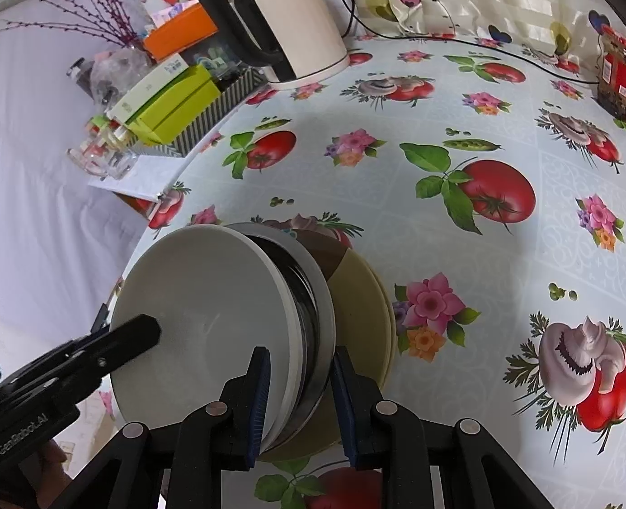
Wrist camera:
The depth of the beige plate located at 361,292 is 15.3 centimetres.
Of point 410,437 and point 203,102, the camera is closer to point 410,437.
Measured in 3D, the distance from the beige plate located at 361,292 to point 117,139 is 71.7 centimetres.
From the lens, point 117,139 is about 53.3 centimetres away.
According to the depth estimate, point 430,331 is 15.7 centimetres from the camera.
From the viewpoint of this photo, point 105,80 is 51.0 centimetres away.
